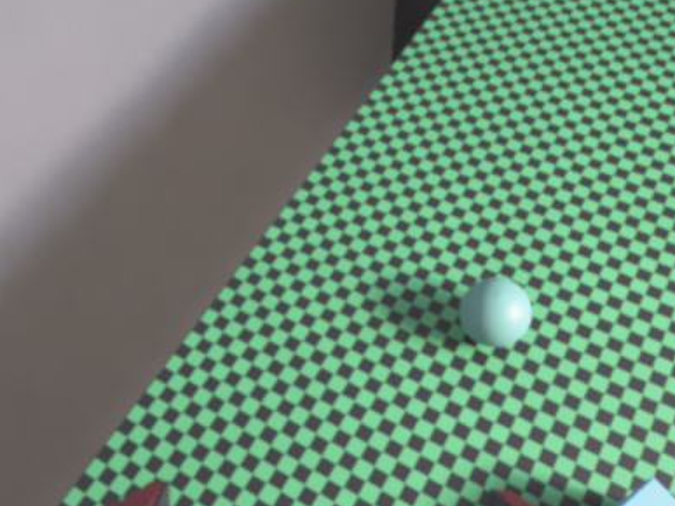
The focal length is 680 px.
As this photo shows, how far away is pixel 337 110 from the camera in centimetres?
132.5

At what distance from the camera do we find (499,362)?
398 mm

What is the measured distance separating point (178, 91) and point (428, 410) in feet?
1.971

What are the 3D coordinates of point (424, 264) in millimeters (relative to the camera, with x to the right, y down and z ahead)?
(55, 7, 438)

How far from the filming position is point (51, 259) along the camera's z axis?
75.5 cm

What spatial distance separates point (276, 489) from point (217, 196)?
72.7 centimetres

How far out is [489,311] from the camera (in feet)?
1.232

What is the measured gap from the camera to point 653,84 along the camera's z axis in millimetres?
523

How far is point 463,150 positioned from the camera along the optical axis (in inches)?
19.34

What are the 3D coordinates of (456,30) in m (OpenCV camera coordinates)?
(0.095, -0.179, 0.565)

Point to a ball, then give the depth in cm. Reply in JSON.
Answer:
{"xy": [494, 313], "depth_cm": 37.5}

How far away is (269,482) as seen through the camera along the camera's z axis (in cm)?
36.0

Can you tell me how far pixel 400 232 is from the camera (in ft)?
1.483
